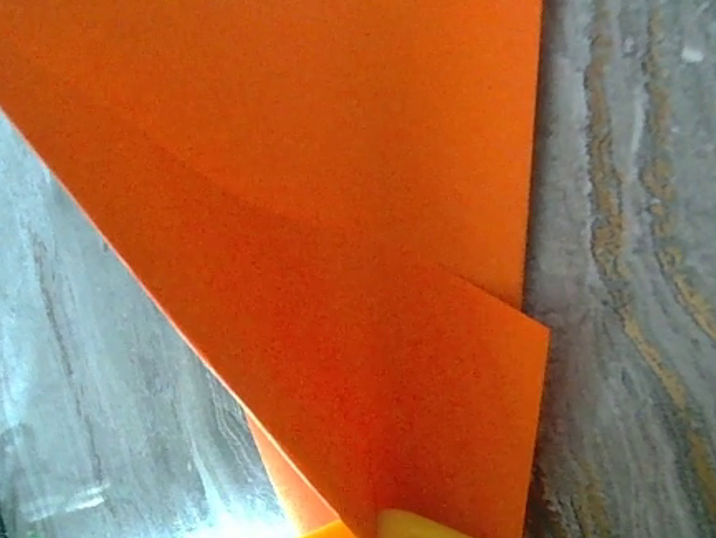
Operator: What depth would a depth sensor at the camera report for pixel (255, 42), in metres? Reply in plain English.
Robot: 0.089 metres.
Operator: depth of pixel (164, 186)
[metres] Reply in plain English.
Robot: About 0.088 metres from the camera.
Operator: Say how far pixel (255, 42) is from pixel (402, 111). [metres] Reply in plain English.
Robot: It comes to 0.024 metres.
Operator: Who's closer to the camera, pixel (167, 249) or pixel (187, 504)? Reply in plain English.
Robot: Pixel (167, 249).
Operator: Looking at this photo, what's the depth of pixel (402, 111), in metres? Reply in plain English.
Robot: About 0.081 metres from the camera.
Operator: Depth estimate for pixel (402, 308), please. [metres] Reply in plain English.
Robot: Somewhere near 0.083 metres.
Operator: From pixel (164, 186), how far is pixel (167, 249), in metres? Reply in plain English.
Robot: I'd say 0.009 metres.
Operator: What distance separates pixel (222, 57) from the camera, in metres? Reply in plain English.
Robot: I'd say 0.089 metres.
